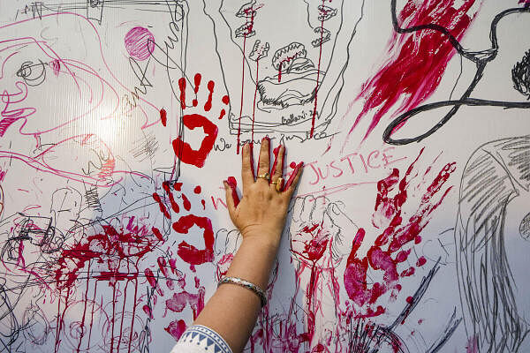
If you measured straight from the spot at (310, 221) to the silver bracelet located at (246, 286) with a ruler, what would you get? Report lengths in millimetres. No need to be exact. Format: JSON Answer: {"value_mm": 183}
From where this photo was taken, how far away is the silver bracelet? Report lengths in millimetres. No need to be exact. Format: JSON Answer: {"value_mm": 552}
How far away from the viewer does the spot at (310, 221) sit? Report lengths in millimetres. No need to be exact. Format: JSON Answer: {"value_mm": 679}
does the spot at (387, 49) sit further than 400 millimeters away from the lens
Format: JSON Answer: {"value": true}
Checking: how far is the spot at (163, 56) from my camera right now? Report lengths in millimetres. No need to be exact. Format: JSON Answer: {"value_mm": 720}
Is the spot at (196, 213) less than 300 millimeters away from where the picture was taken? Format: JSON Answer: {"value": false}
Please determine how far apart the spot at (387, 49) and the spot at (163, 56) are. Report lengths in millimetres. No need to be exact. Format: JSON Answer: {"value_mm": 404}
